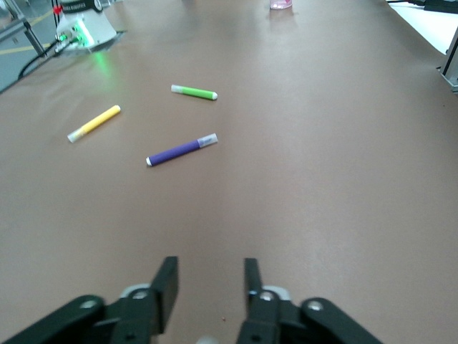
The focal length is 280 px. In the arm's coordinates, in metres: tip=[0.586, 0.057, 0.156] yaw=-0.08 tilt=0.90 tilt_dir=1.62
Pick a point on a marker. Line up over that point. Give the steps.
Marker: at (156, 159)
Where the gripper would land: (246, 342)
Gap right in the image ≈ -0.142 m
Gap up in the image ≈ 0.288 m
Image right, in the arm's axes = (cos(yaw), sin(yaw)) = (cos(-0.08), sin(-0.08)) = (0.997, -0.080)
Image up, in the arm's axes = (-sin(yaw), cos(yaw)) = (0.080, 0.997)
Move = gap right × image right + gap up × image up = -0.142 × (0.997, -0.080) + 0.288 × (0.080, 0.997) = (-0.119, 0.298) m
New position = tip + move = (0.586, 0.057) + (-0.119, 0.298) = (0.467, 0.355) m
Distance to move = √((-0.119)² + 0.298²) = 0.321 m
Lined up to begin with (within 0.02 m)? 0.321 ≥ 0.02, so no
